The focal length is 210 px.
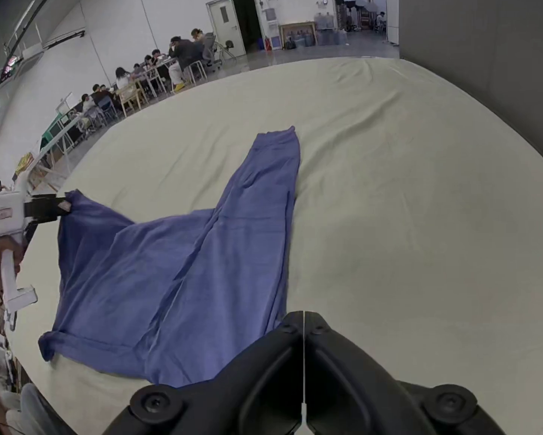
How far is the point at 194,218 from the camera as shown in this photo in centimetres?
32.4

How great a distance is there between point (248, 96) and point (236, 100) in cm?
4.3

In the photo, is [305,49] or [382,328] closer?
[382,328]

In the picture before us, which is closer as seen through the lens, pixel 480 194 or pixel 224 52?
pixel 480 194

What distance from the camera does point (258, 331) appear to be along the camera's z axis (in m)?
0.203

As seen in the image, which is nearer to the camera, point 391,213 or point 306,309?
point 306,309

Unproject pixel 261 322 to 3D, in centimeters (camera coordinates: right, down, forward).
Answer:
(-1.3, 11.0, 20.8)

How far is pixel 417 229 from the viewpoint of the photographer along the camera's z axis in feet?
0.733

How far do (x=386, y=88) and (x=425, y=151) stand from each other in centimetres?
35.1

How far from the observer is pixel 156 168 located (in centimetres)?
48.8

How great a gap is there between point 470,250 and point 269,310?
256 mm

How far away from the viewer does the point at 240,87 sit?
78.3 cm

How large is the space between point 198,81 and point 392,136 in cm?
511.5

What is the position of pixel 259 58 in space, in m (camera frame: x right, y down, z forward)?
(-0.450, -4.091, 4.572)

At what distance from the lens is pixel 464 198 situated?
22.7 centimetres

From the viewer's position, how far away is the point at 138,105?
13.551ft

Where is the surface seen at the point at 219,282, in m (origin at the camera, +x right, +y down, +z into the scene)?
(-0.064, 0.078, 0.249)

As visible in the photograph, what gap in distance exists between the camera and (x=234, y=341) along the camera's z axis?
201 millimetres

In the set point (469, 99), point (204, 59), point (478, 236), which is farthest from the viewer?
point (204, 59)

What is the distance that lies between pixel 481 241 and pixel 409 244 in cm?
11.2

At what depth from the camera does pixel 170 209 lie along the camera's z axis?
363 millimetres

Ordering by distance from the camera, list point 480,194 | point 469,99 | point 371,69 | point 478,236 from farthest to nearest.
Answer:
point 371,69 > point 469,99 > point 480,194 > point 478,236

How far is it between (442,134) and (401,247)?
317 millimetres
